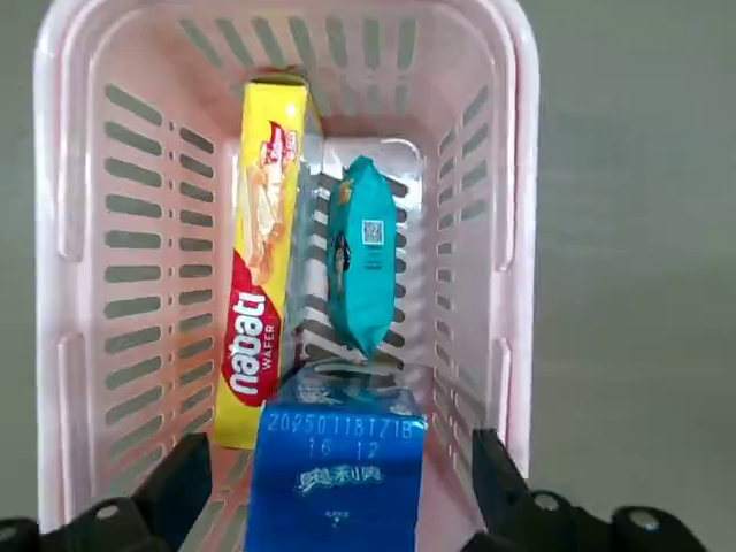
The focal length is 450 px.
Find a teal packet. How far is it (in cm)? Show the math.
Location: (361, 213)
Edge pixels: (359, 348), (363, 156)
Size in pixels = sqrt((363 - 359)^2 + (348 - 156)^2) = 192 px
True size ≈ 11.8 cm
Depth = focal length * true size / size in pixels = 450 * 11.8 / 192 = 27.7 cm
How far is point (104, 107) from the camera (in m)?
0.197
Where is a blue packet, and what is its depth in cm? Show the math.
Location: (336, 483)
Edge pixels: (255, 452), (421, 468)
Size in pixels = sqrt((421 - 255)^2 + (468 - 452)^2) = 167 px
True size ≈ 5.8 cm
Depth = focal length * true size / size in pixels = 450 * 5.8 / 167 = 15.6 cm
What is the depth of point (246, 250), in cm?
23.1
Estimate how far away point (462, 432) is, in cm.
22.8
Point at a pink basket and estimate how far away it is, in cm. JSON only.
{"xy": [426, 85], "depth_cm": 24.9}
